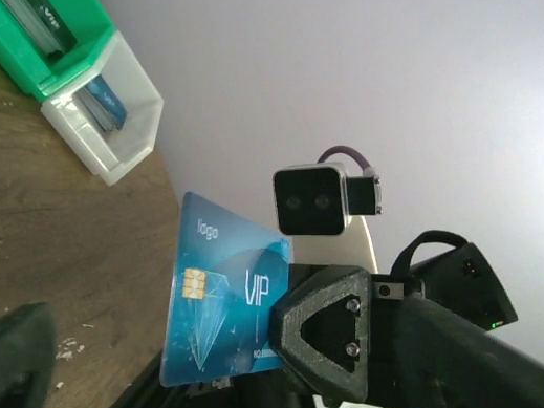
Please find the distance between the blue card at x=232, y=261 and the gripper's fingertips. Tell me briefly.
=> 2in from the fingertips.
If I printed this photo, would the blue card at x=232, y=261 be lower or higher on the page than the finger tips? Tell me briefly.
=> The blue card at x=232, y=261 is higher in the photo.
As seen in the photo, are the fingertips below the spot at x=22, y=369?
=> No.
